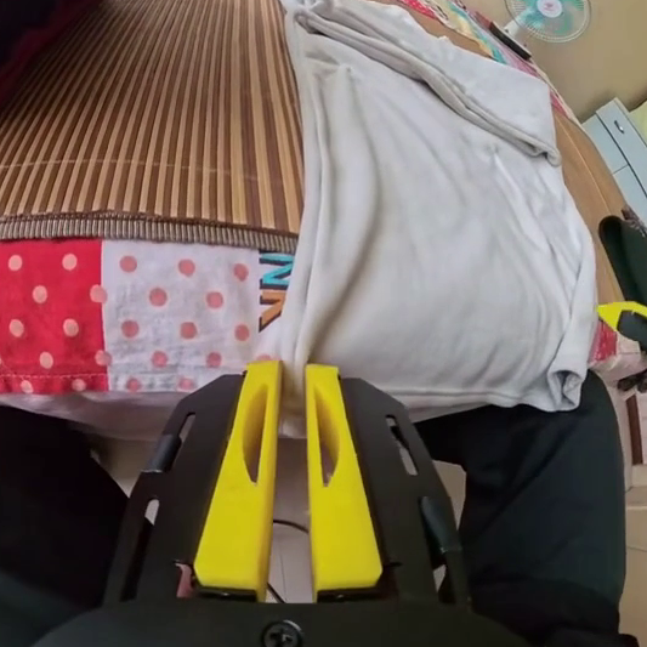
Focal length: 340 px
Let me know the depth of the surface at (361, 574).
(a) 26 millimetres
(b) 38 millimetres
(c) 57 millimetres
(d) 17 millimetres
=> (c) 57 millimetres
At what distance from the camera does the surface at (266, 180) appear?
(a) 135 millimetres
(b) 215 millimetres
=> (b) 215 millimetres
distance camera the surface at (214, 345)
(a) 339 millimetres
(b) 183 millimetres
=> (b) 183 millimetres
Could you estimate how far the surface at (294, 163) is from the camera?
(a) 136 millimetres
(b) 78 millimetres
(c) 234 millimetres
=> (c) 234 millimetres
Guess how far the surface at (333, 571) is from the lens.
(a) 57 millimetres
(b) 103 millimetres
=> (a) 57 millimetres
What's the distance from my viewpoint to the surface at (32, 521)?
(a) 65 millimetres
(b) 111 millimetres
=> (b) 111 millimetres
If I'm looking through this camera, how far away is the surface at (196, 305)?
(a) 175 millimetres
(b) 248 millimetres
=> (a) 175 millimetres
